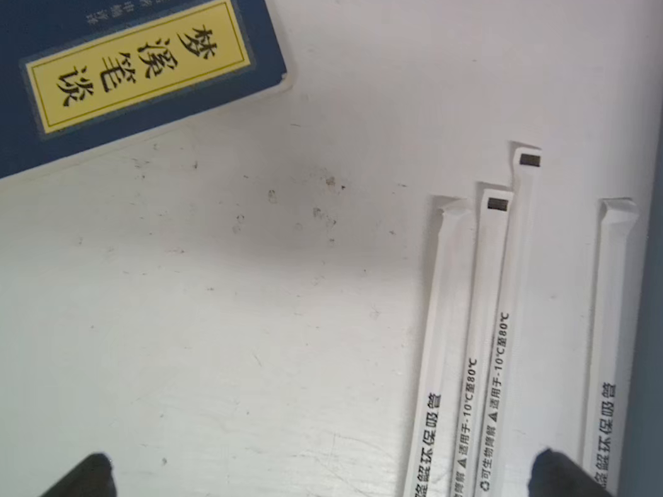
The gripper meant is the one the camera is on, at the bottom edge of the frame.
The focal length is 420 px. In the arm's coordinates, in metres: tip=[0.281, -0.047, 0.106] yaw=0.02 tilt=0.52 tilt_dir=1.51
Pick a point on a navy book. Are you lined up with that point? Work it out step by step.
Navy book: pixel (29, 39)
Where the gripper would land: (325, 364)
Offset right in the image ≈ -0.126 m
Offset up in the image ≈ 0.134 m
Image right, in the arm's axes = (cos(yaw), sin(yaw)) = (cos(0.02), sin(0.02)) = (1.000, 0.020)
Image up, in the arm's axes = (-sin(yaw), cos(yaw)) = (-0.020, 1.000)
Move = offset right × image right + offset up × image up = -0.126 × (1.000, 0.020) + 0.134 × (-0.020, 1.000) = (-0.129, 0.131) m
New position = tip + move = (0.281, -0.047) + (-0.129, 0.131) = (0.152, 0.084) m
Length of the move = √((-0.129)² + 0.131²) = 0.184 m
Lined up (within 0.02 m)? 0.184 ≥ 0.02, so no
